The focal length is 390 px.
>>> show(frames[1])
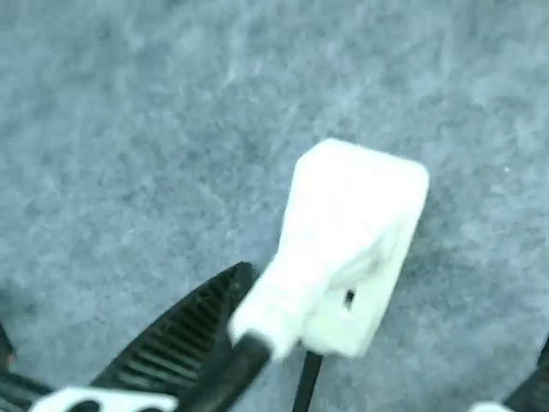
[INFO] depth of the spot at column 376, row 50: 9.9 centimetres.
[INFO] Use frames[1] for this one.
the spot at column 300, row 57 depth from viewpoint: 10.2 centimetres.
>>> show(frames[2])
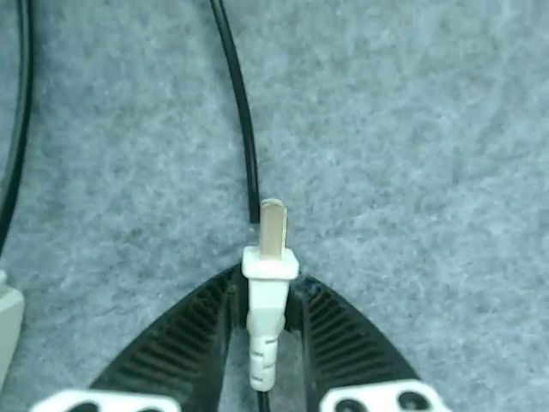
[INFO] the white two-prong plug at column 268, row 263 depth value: 11.8 centimetres.
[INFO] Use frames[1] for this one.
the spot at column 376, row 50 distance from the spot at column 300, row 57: 1.9 centimetres.
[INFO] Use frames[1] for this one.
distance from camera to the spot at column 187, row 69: 10.7 centimetres.
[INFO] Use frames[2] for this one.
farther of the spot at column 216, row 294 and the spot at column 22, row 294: The spot at column 22, row 294.
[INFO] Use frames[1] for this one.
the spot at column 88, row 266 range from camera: 13.3 centimetres.
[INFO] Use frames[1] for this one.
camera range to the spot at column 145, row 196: 12.1 centimetres.
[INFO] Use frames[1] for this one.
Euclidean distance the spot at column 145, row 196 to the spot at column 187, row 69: 4.1 centimetres.
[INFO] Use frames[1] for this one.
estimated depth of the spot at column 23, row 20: 11.0 centimetres.
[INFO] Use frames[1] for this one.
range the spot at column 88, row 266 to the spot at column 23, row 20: 7.8 centimetres.
